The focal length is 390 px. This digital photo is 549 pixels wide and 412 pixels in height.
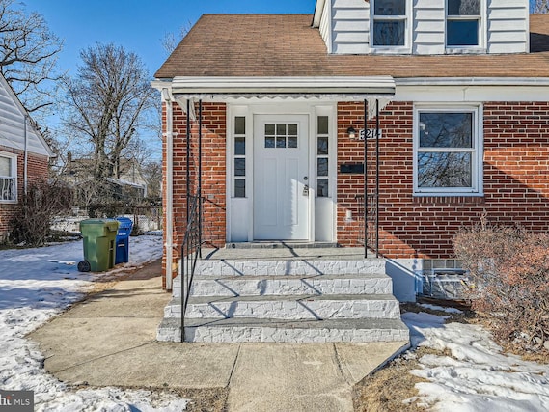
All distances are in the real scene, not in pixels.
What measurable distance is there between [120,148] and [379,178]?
1047 inches

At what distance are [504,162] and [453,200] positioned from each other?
960mm

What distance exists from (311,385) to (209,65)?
4.81 m

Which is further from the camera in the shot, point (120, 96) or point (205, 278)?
point (120, 96)

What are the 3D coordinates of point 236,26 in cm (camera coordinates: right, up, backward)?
(-79, 379, -826)

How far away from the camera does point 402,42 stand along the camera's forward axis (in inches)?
264

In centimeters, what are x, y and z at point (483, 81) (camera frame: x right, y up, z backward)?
(296, 176, -553)

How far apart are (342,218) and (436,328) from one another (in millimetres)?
2160

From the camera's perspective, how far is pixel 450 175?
6.11 m

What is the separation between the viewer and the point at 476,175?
6.00 meters

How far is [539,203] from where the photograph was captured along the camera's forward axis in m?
5.94

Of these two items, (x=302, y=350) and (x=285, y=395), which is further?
(x=302, y=350)

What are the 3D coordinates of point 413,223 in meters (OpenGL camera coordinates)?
(2.12, -0.27, -5.96)

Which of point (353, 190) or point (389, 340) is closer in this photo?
point (389, 340)

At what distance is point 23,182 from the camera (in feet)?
41.8

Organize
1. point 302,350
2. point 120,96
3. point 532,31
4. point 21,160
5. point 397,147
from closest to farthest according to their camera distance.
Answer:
point 302,350
point 397,147
point 532,31
point 21,160
point 120,96

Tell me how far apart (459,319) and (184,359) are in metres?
3.35

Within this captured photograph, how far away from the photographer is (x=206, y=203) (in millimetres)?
6067

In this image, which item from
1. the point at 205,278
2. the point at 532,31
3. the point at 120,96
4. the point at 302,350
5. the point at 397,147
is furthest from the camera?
the point at 120,96

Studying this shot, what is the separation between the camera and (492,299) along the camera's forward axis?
4140mm

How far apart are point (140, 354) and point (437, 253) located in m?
4.42

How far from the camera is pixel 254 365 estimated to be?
3635mm

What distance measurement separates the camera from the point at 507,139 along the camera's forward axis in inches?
233
